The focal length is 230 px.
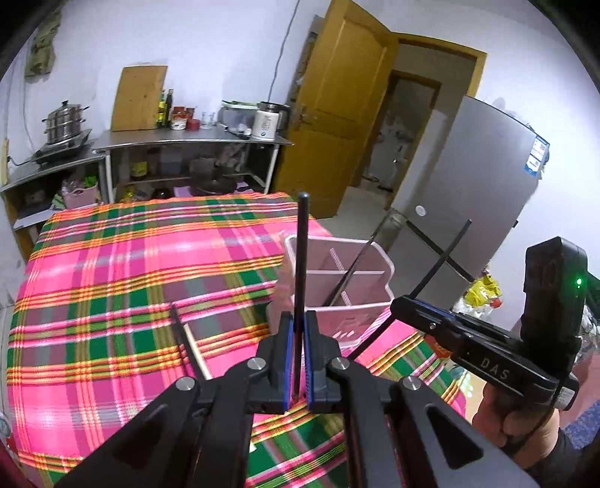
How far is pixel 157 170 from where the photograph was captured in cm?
122.9

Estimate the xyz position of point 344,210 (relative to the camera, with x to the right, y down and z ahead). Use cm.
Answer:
(54.3, -54.4, 254.0)

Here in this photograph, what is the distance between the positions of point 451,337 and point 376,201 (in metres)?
3.374

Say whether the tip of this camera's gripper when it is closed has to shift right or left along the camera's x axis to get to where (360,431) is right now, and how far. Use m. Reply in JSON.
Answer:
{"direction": "right", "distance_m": 0.017}

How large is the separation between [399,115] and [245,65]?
279.7 centimetres

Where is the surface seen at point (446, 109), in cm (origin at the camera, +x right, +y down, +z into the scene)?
(177.1, -175.4, 185.8)

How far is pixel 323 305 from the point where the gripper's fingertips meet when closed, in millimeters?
183

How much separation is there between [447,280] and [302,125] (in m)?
1.296

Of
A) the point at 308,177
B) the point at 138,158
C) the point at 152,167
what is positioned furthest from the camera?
the point at 308,177

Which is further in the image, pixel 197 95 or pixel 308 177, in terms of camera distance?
pixel 308 177

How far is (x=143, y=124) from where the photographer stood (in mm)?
1013

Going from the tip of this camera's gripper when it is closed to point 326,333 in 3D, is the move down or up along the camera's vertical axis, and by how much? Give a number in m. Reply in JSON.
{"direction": "down", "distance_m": 0.067}

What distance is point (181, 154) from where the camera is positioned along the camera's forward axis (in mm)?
1272

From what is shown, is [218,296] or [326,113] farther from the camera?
[326,113]

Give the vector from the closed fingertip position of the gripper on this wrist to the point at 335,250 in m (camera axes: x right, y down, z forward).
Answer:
(0.056, -0.046, 0.197)

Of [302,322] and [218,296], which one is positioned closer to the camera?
[302,322]

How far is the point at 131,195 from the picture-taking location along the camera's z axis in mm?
1202

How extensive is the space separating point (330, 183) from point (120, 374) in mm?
1982

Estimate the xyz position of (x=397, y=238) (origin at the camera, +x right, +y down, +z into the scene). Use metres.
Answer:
(0.555, -0.107, 1.179)

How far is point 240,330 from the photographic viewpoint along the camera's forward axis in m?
0.320

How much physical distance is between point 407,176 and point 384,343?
9.414ft

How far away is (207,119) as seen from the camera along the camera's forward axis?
49.45 inches

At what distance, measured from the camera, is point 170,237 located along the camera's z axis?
0.423 metres

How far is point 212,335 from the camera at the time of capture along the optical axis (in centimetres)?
29.9

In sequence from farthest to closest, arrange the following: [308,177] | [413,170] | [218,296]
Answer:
1. [413,170]
2. [308,177]
3. [218,296]

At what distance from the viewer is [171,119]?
3.631ft

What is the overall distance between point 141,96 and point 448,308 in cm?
210.8
